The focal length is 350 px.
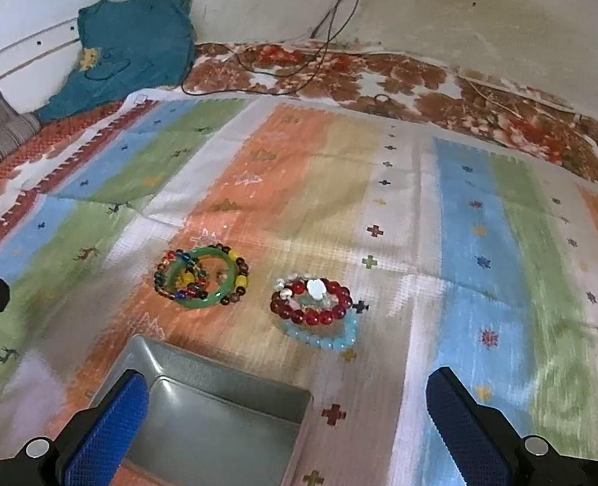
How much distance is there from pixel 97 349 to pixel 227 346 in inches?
5.01

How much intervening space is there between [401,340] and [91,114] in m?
0.841

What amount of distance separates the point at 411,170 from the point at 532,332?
0.309m

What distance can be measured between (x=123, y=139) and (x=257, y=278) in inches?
18.10

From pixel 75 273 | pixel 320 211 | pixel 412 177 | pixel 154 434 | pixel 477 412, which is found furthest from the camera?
pixel 412 177

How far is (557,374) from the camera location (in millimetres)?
275

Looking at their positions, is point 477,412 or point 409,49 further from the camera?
point 409,49

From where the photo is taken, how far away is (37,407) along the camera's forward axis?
8.96 inches

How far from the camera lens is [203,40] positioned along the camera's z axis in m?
1.003

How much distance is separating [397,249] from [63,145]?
69.6 centimetres

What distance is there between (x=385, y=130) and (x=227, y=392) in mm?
556

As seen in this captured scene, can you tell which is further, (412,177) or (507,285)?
(412,177)

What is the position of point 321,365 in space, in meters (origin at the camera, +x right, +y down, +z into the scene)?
(0.020, 0.106, 0.293)

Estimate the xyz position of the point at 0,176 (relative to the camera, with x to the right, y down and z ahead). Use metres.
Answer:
(-0.629, -0.163, 0.538)

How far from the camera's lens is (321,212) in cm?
44.2

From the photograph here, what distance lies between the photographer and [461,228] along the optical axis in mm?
431

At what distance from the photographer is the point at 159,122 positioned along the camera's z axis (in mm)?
653

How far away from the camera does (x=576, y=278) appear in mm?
379

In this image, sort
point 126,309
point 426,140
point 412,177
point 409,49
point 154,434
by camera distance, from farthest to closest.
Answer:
point 409,49 → point 426,140 → point 412,177 → point 126,309 → point 154,434

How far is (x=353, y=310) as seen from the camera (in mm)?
338

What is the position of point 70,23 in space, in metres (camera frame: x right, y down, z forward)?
(-0.757, -0.774, 0.827)

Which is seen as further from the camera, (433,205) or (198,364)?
(433,205)

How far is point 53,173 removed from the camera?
21.05 inches
